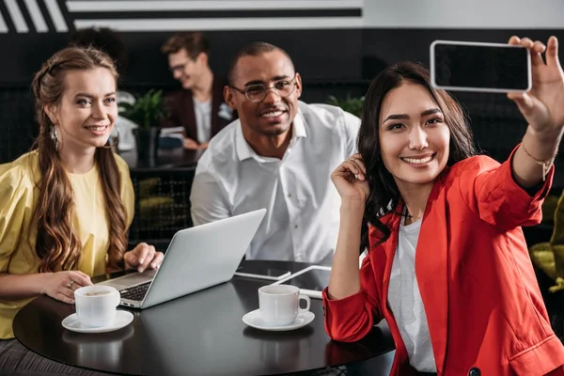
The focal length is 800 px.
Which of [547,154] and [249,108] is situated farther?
[249,108]

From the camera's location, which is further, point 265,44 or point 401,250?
point 265,44

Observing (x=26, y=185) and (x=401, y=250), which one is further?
(x=26, y=185)

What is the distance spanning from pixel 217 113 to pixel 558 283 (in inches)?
127

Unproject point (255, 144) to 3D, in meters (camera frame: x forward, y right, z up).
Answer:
(3.06, -0.10, 0.17)

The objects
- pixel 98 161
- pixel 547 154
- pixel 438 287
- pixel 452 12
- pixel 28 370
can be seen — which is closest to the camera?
pixel 547 154

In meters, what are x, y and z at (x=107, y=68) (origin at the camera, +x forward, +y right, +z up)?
(2.63, -0.57, 0.39)

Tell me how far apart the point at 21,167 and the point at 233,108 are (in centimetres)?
96

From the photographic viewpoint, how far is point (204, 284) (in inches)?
88.4

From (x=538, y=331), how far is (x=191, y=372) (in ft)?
2.40

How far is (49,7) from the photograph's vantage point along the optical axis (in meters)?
6.59

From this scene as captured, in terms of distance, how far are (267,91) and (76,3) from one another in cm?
420

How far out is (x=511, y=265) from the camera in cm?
171

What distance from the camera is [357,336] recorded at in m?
1.84

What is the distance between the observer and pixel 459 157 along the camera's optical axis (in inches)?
72.3

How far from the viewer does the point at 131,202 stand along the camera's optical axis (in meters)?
2.80

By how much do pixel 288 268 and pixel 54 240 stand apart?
721 millimetres

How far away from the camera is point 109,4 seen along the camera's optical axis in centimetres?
669

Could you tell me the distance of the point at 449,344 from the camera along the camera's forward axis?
1.73m

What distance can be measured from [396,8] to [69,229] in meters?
4.56

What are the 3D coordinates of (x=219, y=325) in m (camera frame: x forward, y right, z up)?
(1.94, -0.15, -0.33)

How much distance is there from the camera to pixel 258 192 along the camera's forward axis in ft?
10.1

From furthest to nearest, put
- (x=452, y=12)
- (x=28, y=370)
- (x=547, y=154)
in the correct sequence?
(x=452, y=12) → (x=28, y=370) → (x=547, y=154)
